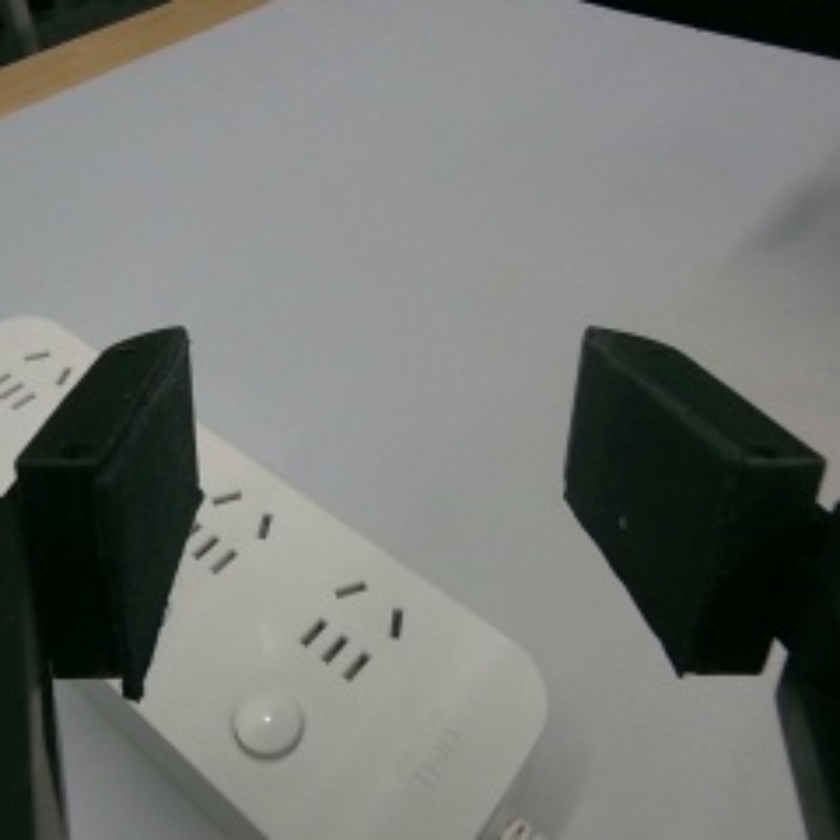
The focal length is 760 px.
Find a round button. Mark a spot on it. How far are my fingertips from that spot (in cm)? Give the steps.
Where the fingertips would meet: pixel (400, 434), depth ≈ 11.2 cm
Round button: pixel (267, 712), depth ≈ 16.1 cm
Ahead = object depth - fingertip depth = 16.1 - 11.2 = 4.9 cm
Right of the fingertips ≈ -2.4 cm
Down from the fingertips ≈ 6.0 cm
Distance = √(ahead² + right² + down²) = √(4.9² + (-2.4)² + 6.0²) = 8.1 cm
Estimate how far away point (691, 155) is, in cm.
39.5
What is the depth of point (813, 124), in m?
0.419
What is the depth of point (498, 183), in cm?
37.6
